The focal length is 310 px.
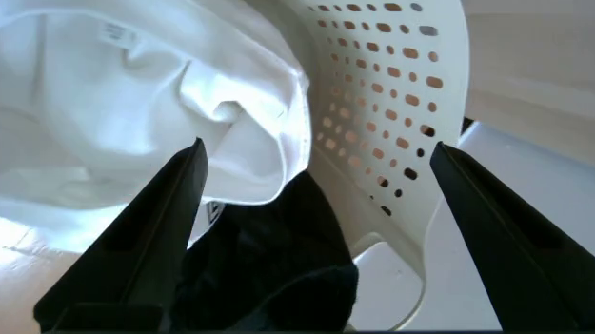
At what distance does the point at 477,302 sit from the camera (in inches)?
25.57

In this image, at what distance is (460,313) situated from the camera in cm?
65.9

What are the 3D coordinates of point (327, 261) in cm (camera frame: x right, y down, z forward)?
(2.8, 8.6, 28.0)

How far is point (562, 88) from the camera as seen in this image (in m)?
0.561

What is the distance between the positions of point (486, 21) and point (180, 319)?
0.685 meters

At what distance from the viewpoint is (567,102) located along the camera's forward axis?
575 mm

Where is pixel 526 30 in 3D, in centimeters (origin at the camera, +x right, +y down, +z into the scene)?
(39.2, -23.3, 52.1)

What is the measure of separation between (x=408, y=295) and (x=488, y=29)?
0.604 m

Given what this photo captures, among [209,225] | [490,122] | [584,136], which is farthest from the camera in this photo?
[490,122]

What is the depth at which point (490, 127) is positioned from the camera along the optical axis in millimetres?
791

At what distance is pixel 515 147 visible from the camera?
733 mm

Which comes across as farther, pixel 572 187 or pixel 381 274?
pixel 381 274

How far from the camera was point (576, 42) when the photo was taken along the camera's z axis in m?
0.468

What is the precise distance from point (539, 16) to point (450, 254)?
1.665ft

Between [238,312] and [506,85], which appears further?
[506,85]

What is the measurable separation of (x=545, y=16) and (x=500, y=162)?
36.5 cm

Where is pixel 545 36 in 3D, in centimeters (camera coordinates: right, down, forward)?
(40.9, -21.5, 50.3)

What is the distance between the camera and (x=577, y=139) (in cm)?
61.9

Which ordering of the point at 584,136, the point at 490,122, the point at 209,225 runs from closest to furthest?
1. the point at 209,225
2. the point at 584,136
3. the point at 490,122

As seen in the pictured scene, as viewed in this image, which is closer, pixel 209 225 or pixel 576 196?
pixel 209 225

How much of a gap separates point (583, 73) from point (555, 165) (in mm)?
239

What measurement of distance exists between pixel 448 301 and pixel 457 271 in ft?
0.225

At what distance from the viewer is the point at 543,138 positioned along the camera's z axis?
68.0 cm
